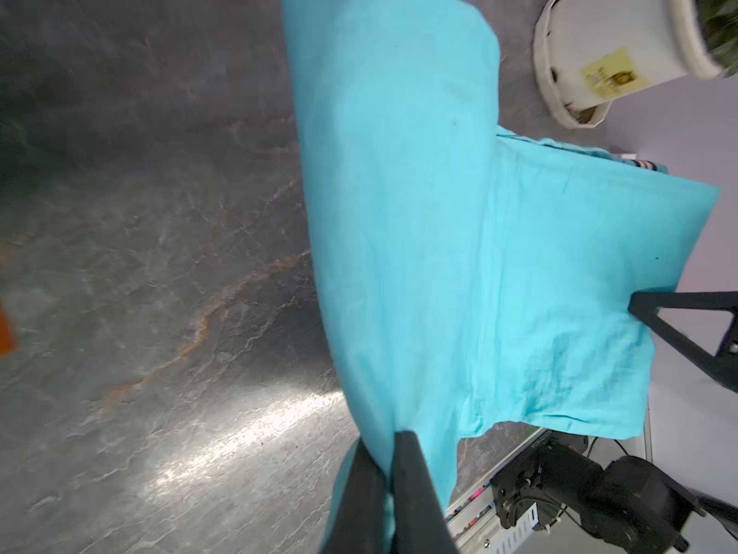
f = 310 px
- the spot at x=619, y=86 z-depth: 34.4 centimetres
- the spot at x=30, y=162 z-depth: 18.7 centimetres
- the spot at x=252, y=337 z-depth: 25.0 centimetres
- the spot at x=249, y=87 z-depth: 23.8 centimetres
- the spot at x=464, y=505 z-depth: 37.1 centimetres
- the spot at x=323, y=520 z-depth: 28.7 centimetres
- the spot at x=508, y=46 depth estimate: 36.1 centimetres
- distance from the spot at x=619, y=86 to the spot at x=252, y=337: 46.3 centimetres
